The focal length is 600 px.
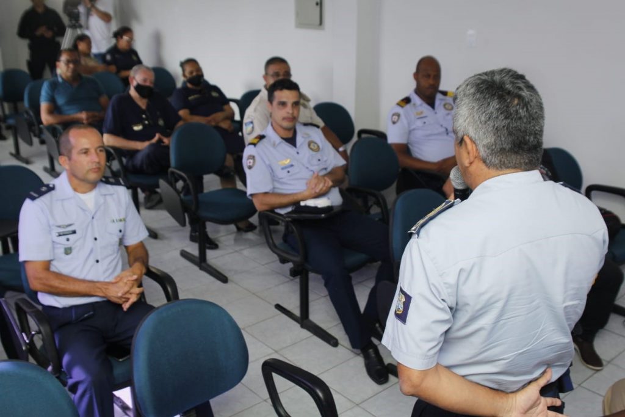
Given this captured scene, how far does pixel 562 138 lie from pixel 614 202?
1.80ft

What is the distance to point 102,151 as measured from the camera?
2.71 meters

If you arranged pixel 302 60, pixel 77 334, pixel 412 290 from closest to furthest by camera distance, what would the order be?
pixel 412 290, pixel 77 334, pixel 302 60

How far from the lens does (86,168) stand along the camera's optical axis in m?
2.65

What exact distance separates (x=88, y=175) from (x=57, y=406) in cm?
125

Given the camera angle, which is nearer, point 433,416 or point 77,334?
point 433,416

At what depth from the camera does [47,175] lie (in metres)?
5.97

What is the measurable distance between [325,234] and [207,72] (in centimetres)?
439

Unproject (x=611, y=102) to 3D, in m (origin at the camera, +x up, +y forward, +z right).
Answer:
(0.68, 3.85, 1.92)

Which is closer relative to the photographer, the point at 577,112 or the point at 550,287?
the point at 550,287

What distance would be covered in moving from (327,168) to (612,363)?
6.29 feet

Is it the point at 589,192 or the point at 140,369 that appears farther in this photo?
the point at 589,192

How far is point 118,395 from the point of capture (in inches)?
109

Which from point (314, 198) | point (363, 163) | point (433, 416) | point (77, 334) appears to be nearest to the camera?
point (433, 416)

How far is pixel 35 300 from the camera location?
2.60m

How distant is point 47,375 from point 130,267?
3.77 feet

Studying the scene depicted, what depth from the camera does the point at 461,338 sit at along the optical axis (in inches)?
52.0

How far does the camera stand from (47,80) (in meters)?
5.67

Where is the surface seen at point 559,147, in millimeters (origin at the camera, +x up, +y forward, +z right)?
(422, 4133, 1711)

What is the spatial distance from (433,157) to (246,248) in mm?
1571

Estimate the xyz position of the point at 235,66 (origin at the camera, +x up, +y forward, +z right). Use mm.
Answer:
(1589, 6711, -860)

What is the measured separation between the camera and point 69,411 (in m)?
1.68

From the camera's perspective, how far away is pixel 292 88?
11.8ft
